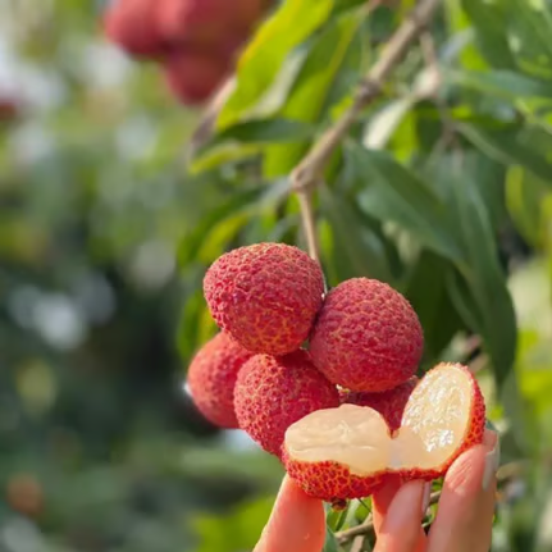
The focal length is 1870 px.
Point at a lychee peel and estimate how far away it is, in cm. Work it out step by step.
Position in the image: (383, 451)
Edges: (288, 471), (483, 405)
Span in pixels = √((483 − 288)² + (471 − 405)²) = 206 px
True span ≈ 5.6 cm
Depth = focal length × true span ÷ span in pixels = 1870 × 5.6 ÷ 206 = 50.8 cm
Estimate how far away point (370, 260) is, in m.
0.692
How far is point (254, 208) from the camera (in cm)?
71.6
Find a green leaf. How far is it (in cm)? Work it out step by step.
Position in the image: (315, 87)
Edges: (272, 176), (352, 12)
Span in pixels = √((352 − 272)² + (176 − 12)²) = 182 px
True span ≈ 7.5 cm
Depth = focal length × true span ÷ span in pixels = 1870 × 7.5 ÷ 182 = 77.1 cm
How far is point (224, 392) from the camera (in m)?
0.582
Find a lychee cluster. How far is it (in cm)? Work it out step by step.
Position in the image: (327, 375)
Edges: (204, 293), (455, 457)
Span in pixels = √((455 − 204)² + (457 − 293)²) = 300 px
True span ≈ 8.5 cm
Depth = focal length × true span ÷ span in pixels = 1870 × 8.5 ÷ 300 = 53.0 cm
